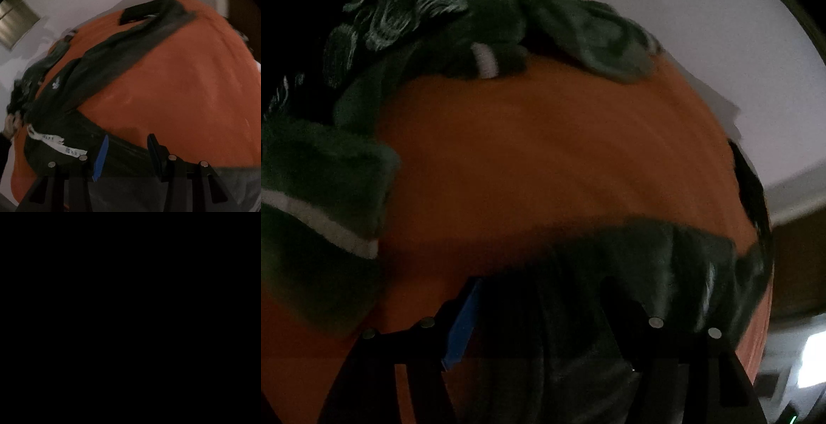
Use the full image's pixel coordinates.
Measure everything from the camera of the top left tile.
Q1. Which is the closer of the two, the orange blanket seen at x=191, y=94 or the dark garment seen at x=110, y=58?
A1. The orange blanket.

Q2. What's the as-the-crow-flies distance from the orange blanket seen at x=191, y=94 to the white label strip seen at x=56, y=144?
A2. ~416 mm.

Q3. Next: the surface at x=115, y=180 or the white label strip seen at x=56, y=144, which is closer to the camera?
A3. The surface at x=115, y=180.

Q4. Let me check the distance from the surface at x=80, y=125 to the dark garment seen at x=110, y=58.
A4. ~225 mm.

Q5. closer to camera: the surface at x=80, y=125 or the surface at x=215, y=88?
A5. The surface at x=215, y=88.

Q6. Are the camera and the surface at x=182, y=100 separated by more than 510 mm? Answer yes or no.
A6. No.

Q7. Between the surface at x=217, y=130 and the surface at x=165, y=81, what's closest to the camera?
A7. The surface at x=217, y=130.

